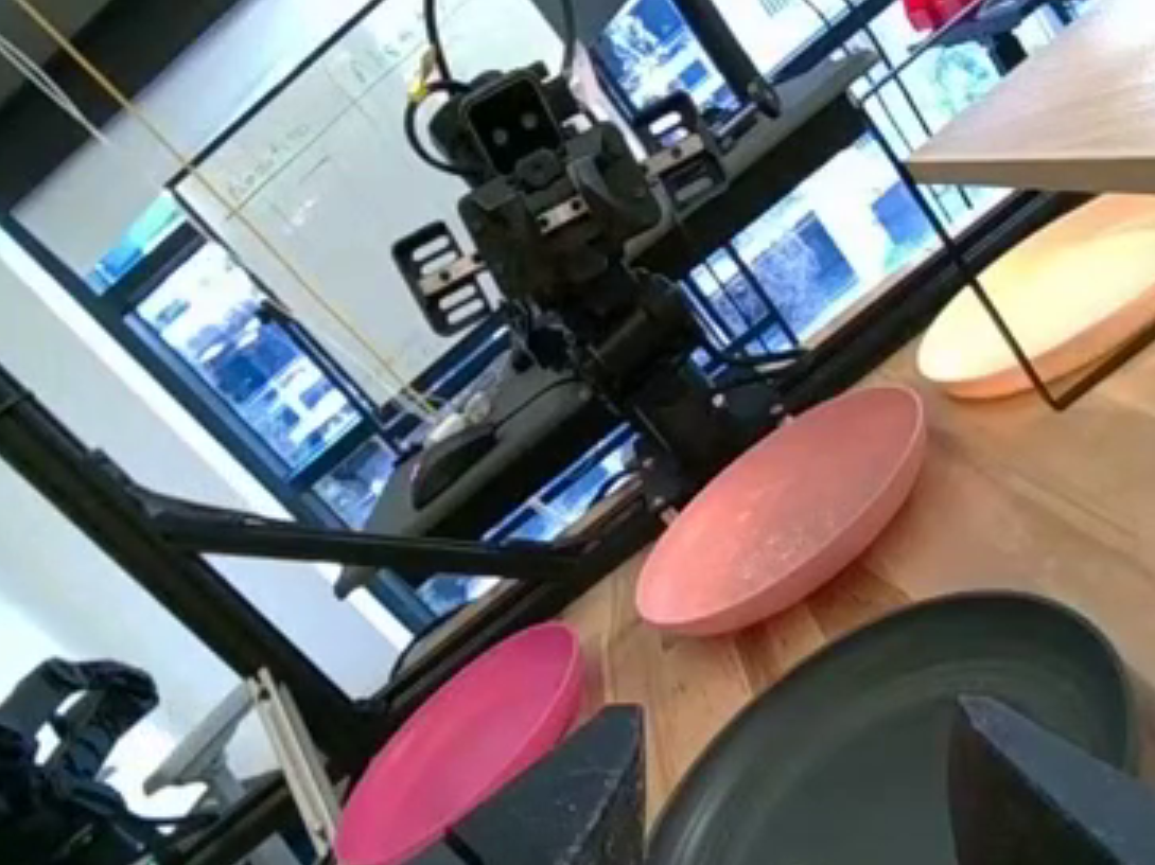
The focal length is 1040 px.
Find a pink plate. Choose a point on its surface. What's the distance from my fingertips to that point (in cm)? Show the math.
Where the fingertips would meet: pixel (799, 746), depth: about 10.9 cm
Pink plate: pixel (797, 504), depth: about 64.5 cm
Forward = object depth - fingertip depth = 64.5 - 10.9 = 53.6 cm
Right of the fingertips: about 5.0 cm
Down from the fingertips: about -6.0 cm
Distance = sqrt(forward^2 + right^2 + down^2) = sqrt(53.6^2 + 5.0^2 + (-6.0)^2) = 54.2 cm
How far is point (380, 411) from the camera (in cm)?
325.1
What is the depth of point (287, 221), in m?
3.011
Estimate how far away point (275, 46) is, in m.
2.823
